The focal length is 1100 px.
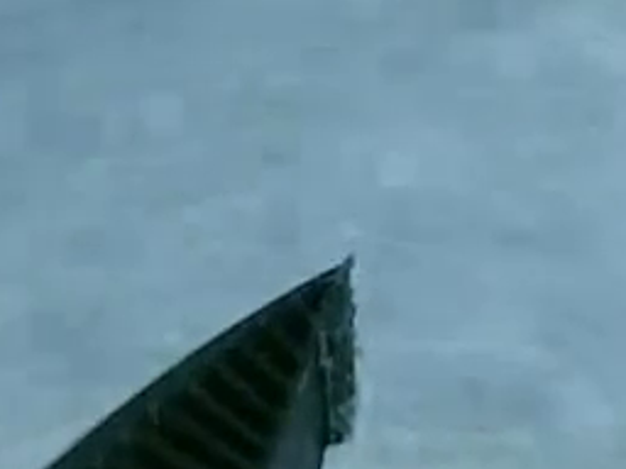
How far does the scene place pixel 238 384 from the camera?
0.366 feet

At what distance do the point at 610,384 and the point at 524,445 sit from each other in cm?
2.0

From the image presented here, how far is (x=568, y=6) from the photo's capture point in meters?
0.153

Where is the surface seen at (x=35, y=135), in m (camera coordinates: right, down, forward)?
(-0.041, -0.015, 0.170)

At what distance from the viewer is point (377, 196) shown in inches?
6.78

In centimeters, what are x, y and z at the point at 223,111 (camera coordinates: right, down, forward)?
(-1.3, -1.8, 16.6)

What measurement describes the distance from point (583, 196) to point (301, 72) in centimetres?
4.8

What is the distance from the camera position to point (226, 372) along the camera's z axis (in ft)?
0.369

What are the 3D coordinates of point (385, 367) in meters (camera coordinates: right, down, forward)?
(0.012, 0.023, 0.190)

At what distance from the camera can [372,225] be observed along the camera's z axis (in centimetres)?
17.5

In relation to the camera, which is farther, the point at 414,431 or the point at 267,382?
the point at 414,431

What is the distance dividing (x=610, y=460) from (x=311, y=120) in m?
0.086

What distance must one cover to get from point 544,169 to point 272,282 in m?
0.048

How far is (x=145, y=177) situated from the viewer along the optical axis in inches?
6.80

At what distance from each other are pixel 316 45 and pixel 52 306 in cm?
6.4

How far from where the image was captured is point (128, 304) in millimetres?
186

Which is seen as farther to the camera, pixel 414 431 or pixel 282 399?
pixel 414 431

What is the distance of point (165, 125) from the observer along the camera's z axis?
0.550 ft

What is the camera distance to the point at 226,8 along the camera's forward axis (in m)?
0.157

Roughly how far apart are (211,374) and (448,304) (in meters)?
0.078
